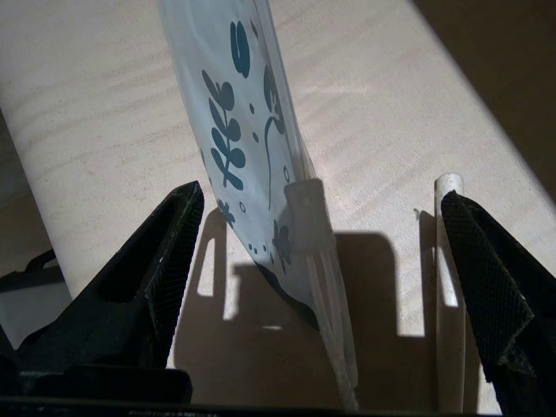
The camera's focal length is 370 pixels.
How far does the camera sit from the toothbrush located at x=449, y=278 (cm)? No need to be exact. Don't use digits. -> Fifteen centimetres
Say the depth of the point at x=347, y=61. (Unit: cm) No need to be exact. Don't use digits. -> Seventeen centimetres
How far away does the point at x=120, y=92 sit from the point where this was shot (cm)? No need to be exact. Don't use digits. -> Eighteen centimetres
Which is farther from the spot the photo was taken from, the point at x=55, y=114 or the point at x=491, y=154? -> The point at x=55, y=114
